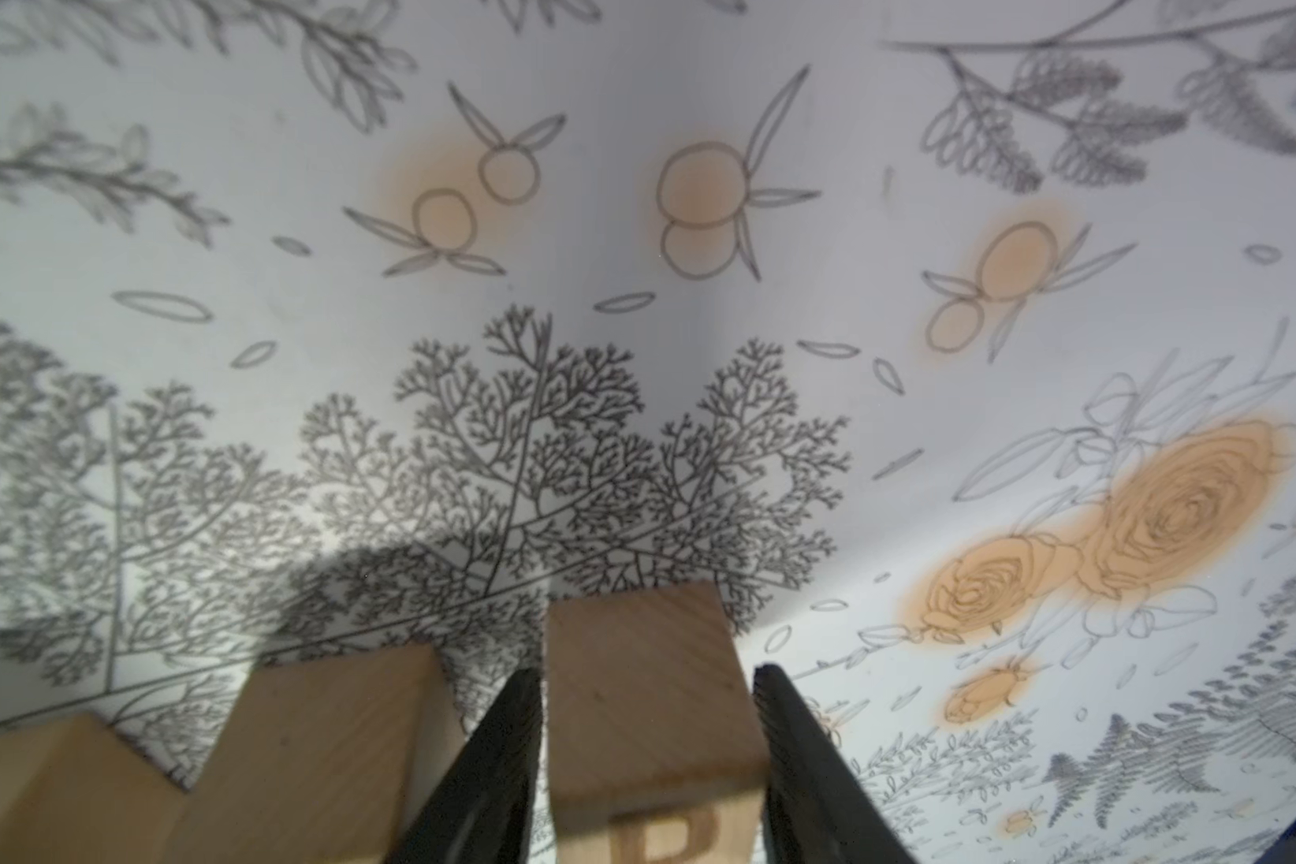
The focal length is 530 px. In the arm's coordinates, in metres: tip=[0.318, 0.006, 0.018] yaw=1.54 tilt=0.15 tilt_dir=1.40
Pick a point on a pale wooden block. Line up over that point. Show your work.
Pale wooden block: at (46, 793)
Spot straight below the gripper: (637, 662)
Offset right in the image ≈ -0.089 m
Offset up in the image ≈ 0.004 m
Image right, in the arm's axes = (cos(yaw), sin(yaw)) = (cos(1.54), sin(1.54)) = (0.031, 1.000)
Image up, in the arm's axes = (-sin(yaw), cos(yaw)) = (-1.000, 0.031)
Move = offset right × image right + offset up × image up = -0.089 × (0.031, 1.000) + 0.004 × (-1.000, 0.031) = (-0.007, -0.089) m
New position = tip + move = (0.318, 0.006) + (-0.007, -0.089) = (0.311, -0.083) m
Distance to move = √((-0.007)² + (-0.089)²) = 0.089 m
Lined up before moving (within 0.02 m)? 0.089 ≥ 0.02, so no
